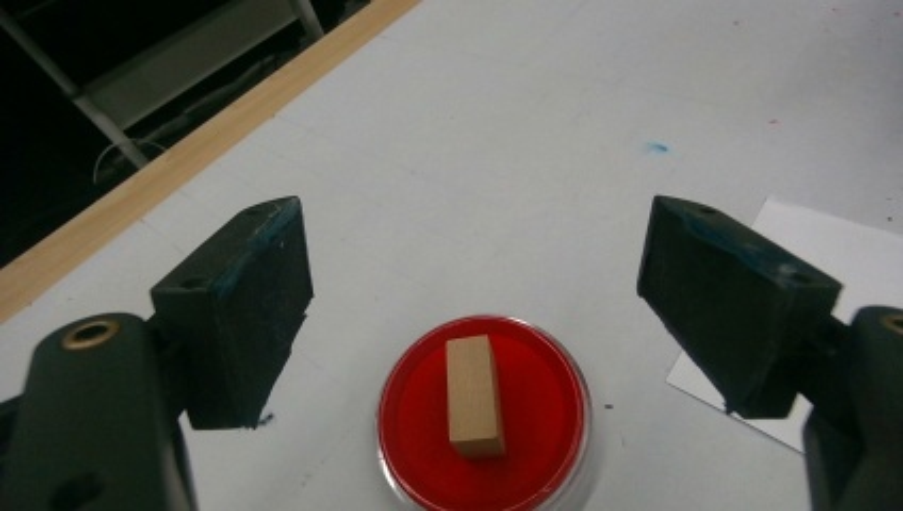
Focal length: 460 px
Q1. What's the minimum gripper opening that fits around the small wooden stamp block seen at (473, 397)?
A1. Something like 1.6 cm.

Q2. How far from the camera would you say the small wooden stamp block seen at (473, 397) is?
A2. I'd say 14.7 cm.

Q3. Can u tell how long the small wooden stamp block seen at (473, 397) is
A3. Probably 3.9 cm.

